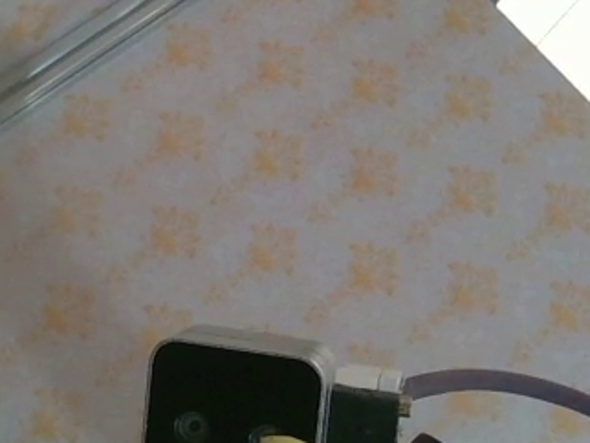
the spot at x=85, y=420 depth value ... 62 cm
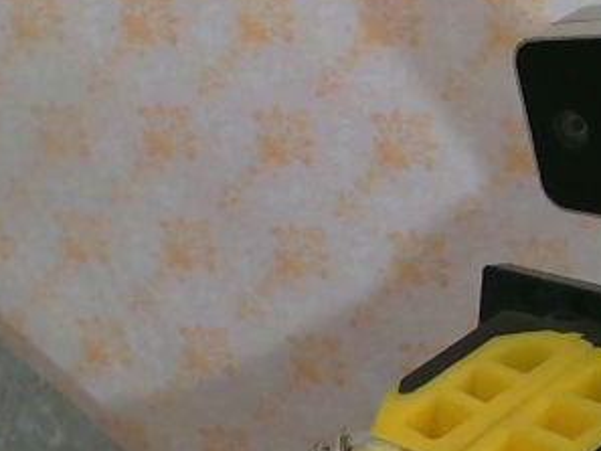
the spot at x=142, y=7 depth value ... 62 cm
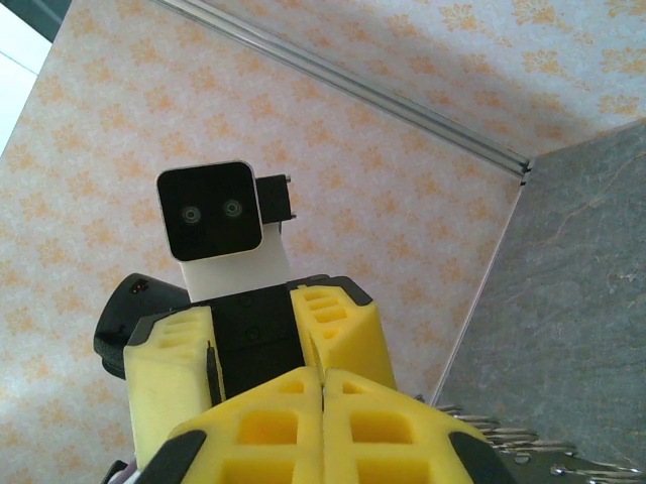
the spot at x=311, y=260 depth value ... 80 cm
